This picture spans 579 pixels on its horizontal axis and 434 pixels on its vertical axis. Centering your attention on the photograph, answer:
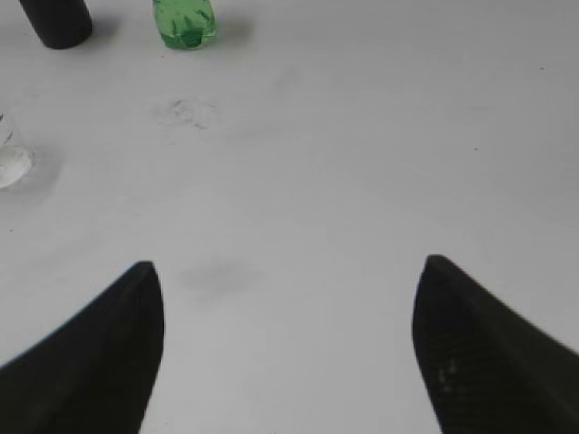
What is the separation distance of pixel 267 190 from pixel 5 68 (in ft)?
1.090

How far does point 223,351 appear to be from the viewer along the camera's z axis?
0.347m

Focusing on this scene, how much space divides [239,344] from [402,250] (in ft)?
0.440

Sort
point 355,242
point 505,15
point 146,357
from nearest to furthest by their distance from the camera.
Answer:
point 146,357 → point 355,242 → point 505,15

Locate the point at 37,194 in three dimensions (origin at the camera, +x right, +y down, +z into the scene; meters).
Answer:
(-0.210, -0.019, 0.439)

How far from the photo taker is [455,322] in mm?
99

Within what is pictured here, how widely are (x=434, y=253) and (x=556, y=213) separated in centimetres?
10.0

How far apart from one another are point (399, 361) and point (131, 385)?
262 millimetres

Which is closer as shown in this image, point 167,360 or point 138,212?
point 167,360

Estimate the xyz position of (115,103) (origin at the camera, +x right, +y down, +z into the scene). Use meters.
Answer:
(-0.167, -0.110, 0.500)

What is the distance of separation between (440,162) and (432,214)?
2.13 inches

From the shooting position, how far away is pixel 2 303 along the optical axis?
381 millimetres

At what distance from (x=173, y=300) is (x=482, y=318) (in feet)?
1.000

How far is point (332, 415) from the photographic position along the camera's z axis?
319 millimetres

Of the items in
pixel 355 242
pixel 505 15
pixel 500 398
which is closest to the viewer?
pixel 500 398

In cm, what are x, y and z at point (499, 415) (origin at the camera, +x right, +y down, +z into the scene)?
(3.3, 3.1, 8.4)

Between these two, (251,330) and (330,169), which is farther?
(330,169)

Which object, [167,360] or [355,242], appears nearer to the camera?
[167,360]

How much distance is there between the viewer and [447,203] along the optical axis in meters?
0.402

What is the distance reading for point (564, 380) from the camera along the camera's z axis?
74 mm

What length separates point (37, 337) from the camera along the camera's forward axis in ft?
1.192

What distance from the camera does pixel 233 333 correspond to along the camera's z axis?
13.92 inches

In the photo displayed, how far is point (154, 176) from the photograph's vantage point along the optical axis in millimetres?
441
